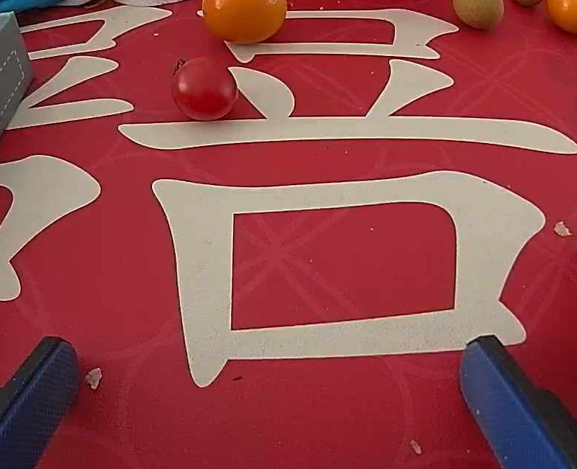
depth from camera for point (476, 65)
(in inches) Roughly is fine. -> About 8 in.
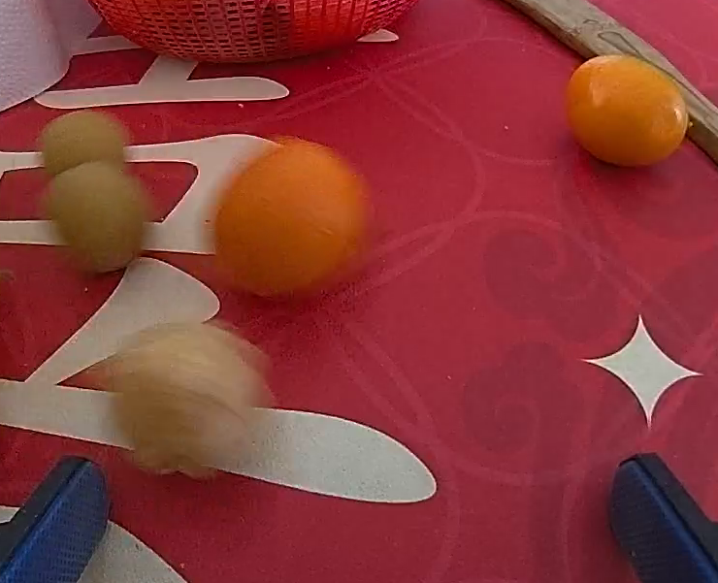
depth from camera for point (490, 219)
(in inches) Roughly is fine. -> About 6 in.
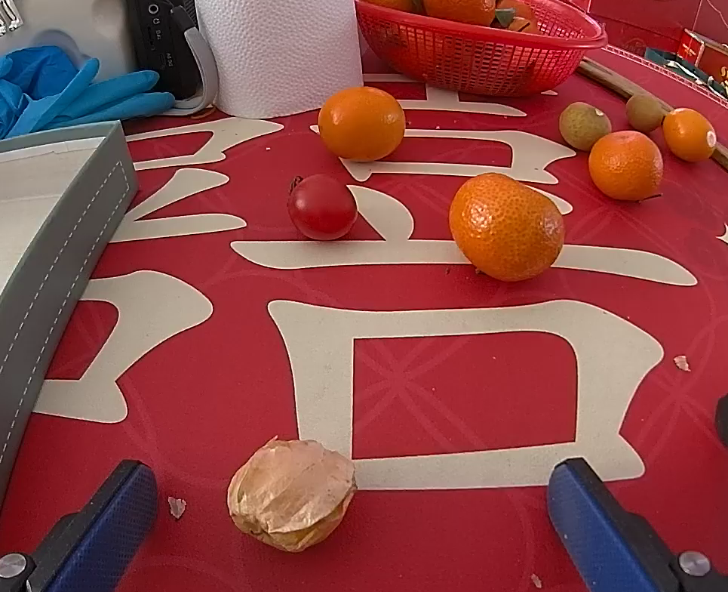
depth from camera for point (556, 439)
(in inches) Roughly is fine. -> About 5 in.
